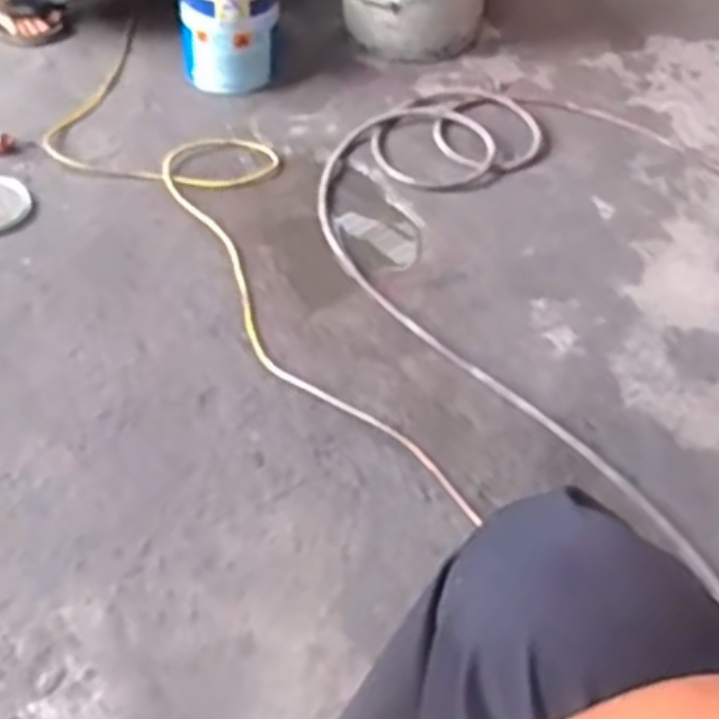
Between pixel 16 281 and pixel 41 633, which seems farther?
pixel 16 281

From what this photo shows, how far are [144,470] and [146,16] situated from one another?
0.970 metres

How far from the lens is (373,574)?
1048mm

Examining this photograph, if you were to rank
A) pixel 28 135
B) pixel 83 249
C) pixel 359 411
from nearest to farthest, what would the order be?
pixel 359 411
pixel 83 249
pixel 28 135

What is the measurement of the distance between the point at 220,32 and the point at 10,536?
2.864 feet

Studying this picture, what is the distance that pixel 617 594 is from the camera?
44.6 cm

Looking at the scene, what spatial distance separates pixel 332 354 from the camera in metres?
1.240

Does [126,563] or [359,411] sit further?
[359,411]

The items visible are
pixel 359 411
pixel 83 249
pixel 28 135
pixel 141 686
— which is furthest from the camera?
pixel 28 135

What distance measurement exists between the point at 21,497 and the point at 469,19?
3.538ft

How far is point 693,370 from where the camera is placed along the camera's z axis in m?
1.256

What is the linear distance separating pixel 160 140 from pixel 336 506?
71.1 cm

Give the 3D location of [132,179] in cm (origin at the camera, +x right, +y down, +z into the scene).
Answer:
(-34.8, -27.5, 146.4)

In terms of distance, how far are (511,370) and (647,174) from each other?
481 mm

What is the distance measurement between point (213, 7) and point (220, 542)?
870 mm

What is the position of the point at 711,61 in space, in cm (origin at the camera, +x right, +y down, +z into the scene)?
(62.5, -52.7, 170.3)

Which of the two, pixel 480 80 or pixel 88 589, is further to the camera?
pixel 480 80

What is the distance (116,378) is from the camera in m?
1.161

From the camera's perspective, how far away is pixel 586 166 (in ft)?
4.950

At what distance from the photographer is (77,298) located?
1254 mm

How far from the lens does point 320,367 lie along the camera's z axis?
1.225 meters

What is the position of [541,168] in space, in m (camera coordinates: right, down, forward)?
(0.282, -0.297, 1.501)

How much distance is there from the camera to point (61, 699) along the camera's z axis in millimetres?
924
